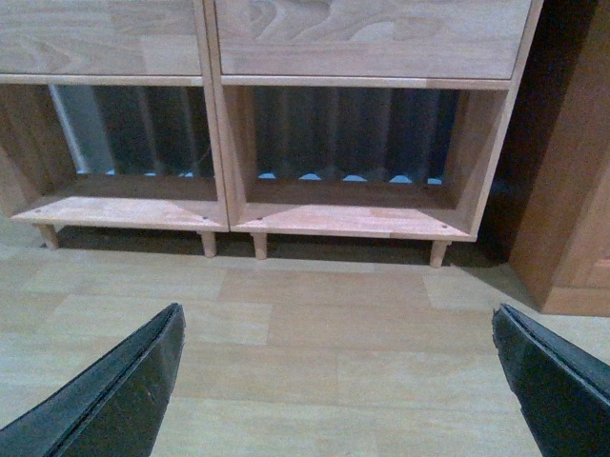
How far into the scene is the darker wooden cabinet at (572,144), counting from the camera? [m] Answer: 0.736 m.
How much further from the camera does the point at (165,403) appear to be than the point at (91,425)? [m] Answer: 0.026 m.
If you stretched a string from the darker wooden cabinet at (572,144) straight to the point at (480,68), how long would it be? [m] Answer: 0.239 m.
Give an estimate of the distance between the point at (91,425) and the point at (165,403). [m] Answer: 0.027 m.
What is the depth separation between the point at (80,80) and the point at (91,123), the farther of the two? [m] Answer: 0.360 m.
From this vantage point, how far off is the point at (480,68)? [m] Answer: 0.704 m.
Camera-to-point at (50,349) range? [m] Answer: 0.775 m.
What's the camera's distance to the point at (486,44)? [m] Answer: 0.681 m.
